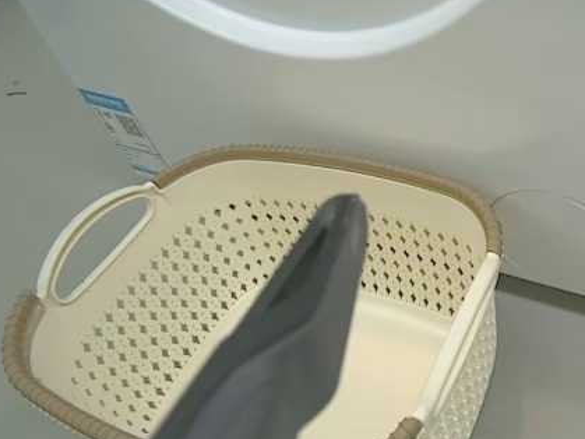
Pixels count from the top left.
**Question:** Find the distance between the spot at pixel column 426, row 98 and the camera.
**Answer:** Its depth is about 43.2cm.

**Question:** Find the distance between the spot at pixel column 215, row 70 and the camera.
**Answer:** Its depth is about 53.4cm.

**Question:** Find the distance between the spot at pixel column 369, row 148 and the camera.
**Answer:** Its depth is about 49.9cm.

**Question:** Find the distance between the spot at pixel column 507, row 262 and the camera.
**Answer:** Its depth is about 50.8cm.

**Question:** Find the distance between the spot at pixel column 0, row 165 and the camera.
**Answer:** Its depth is about 90.4cm.

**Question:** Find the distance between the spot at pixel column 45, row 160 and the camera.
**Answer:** Its depth is about 88.6cm.

